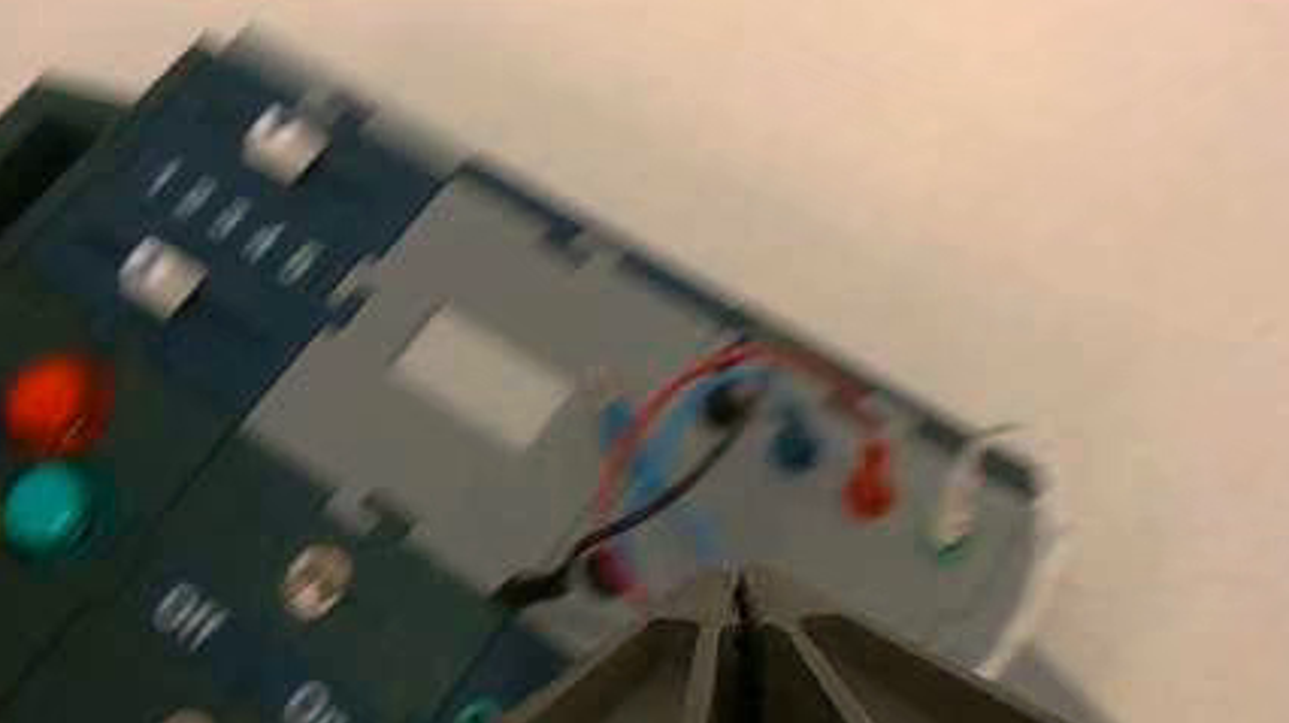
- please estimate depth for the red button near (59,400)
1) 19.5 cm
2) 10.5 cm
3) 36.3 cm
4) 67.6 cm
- 3
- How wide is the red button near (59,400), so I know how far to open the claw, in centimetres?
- 2.9 cm
